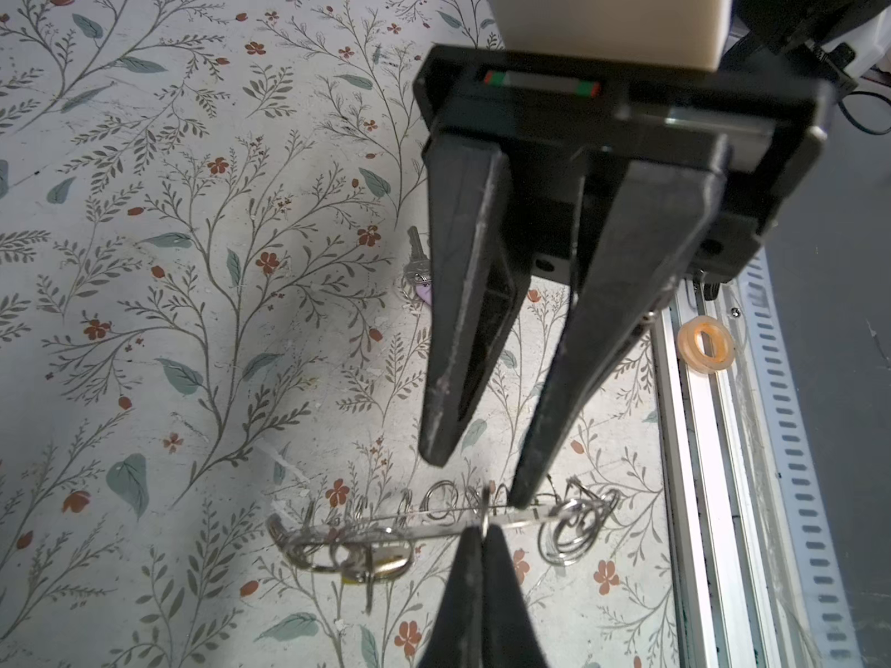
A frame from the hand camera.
L/R of the tan tape roll located at (700, 325) w.r.t. gripper: Right.
end effector approach offset of the tan tape roll located at (700, 325): 23.9 centimetres.
